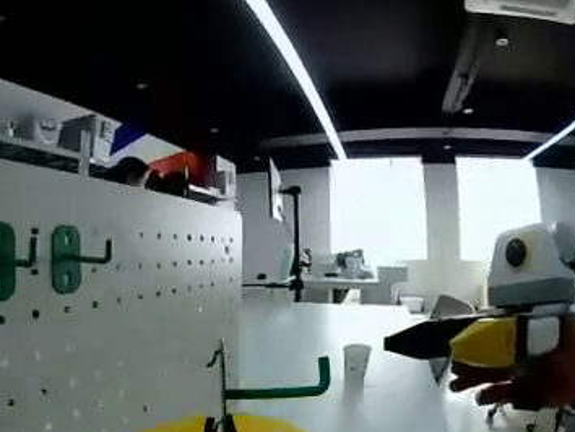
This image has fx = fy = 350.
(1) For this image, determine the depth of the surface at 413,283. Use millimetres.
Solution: 5269 millimetres
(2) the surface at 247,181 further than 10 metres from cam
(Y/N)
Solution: N
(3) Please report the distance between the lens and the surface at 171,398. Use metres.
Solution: 0.287 metres
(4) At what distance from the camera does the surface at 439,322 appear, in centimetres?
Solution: 21.2 centimetres
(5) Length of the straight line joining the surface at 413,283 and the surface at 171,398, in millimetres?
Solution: 5508 millimetres
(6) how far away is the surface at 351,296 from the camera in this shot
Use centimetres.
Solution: 401.9 centimetres
